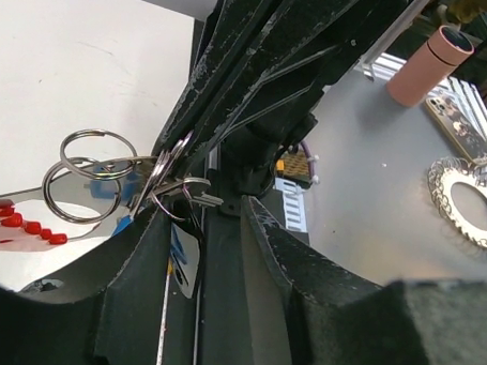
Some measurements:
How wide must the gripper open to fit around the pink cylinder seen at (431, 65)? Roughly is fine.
0.06 m.
